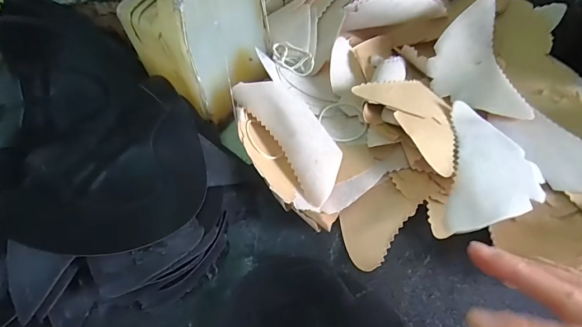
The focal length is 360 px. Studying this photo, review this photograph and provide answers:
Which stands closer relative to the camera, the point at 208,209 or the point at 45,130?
the point at 208,209

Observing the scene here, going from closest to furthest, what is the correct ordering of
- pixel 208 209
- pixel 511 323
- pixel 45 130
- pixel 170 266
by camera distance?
1. pixel 511 323
2. pixel 170 266
3. pixel 208 209
4. pixel 45 130

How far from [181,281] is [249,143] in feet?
0.44

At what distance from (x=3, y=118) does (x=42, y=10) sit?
0.13 metres

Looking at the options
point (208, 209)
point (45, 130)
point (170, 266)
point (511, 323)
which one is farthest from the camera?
point (45, 130)

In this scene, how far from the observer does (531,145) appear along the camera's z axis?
0.33 metres

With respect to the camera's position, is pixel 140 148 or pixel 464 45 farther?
pixel 464 45

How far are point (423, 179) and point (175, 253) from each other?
0.752 feet

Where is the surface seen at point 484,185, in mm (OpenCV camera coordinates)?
(158, 18, 295)

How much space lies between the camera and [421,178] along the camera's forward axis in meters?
0.34

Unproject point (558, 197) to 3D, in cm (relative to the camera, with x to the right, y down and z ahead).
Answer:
(22.9, 2.9, 30.9)

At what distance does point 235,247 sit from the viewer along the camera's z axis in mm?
328

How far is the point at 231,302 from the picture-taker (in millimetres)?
300

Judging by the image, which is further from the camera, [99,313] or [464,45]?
[464,45]

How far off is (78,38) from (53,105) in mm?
92

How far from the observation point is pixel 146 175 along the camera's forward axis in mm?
325

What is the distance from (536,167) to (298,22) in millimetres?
287

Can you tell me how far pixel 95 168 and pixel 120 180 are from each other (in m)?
0.03

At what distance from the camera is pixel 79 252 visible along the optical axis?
0.954 ft

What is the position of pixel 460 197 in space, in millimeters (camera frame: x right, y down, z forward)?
(136, 27, 289)

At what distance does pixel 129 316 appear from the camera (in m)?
0.30

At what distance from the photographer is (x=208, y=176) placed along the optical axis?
0.33 meters

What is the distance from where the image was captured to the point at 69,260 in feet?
0.95
